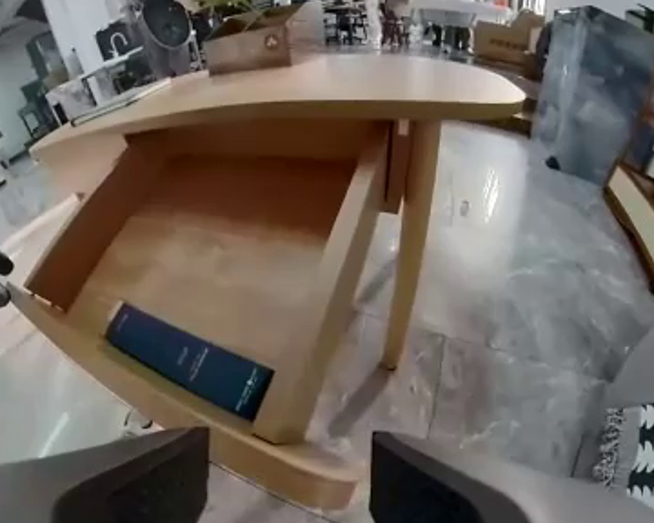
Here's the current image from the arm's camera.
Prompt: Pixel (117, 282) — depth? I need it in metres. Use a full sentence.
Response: In this image, the depth of pixel (117, 282) is roughly 0.266 metres.

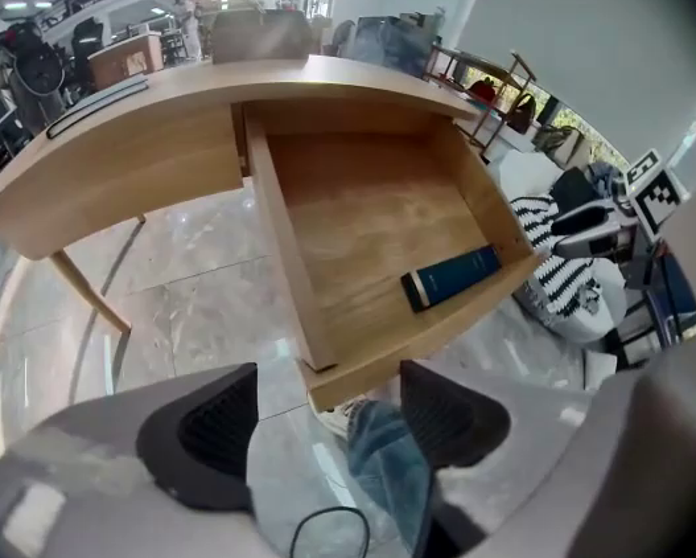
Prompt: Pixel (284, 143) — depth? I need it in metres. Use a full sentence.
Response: In this image, the depth of pixel (284, 143) is roughly 0.229 metres.

